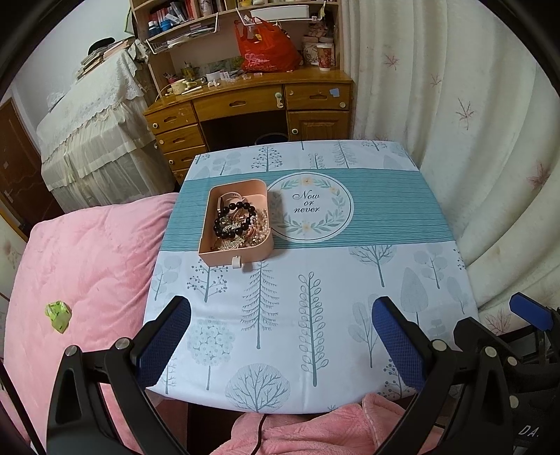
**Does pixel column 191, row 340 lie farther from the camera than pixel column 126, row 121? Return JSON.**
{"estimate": false}

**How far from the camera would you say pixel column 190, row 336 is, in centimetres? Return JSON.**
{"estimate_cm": 32.6}

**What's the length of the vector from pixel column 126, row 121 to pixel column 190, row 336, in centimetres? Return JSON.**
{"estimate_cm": 132.1}

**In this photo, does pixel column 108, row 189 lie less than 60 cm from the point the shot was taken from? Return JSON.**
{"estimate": false}

